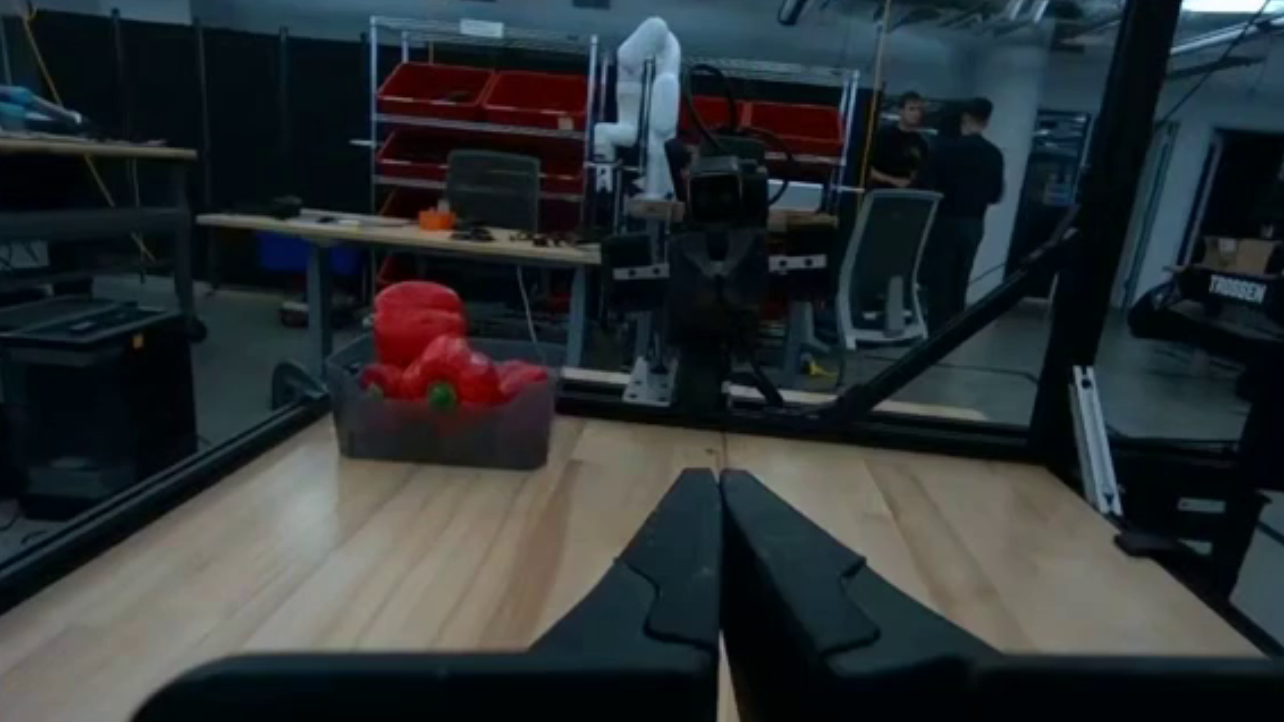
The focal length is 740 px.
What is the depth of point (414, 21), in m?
3.734
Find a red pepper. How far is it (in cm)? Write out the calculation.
Pixel: (452, 378)
Edges: (404, 372), (495, 372)
Span in the image = 495 - 404 = 91 px
True span ≈ 7.3 cm
Distance = focal length × true span / span in the image = 740 × 7.3 / 91 = 59.4 cm
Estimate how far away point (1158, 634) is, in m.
0.465
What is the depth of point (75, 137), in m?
3.357
